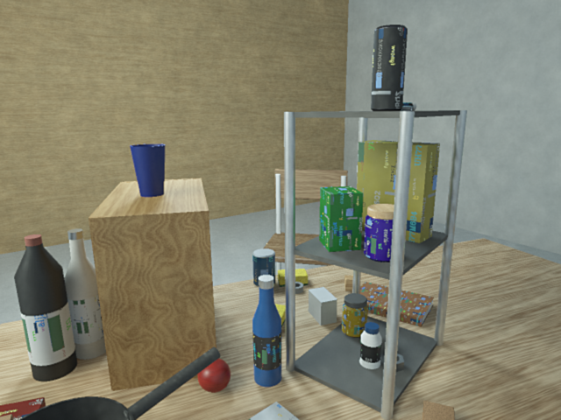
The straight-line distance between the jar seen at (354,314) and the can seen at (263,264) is 0.388 m.
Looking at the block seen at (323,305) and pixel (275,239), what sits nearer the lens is the block seen at (323,305).
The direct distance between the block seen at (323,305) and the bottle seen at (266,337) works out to 0.284 m.
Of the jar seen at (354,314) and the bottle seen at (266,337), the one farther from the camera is the jar.
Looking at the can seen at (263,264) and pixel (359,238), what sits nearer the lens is pixel (359,238).
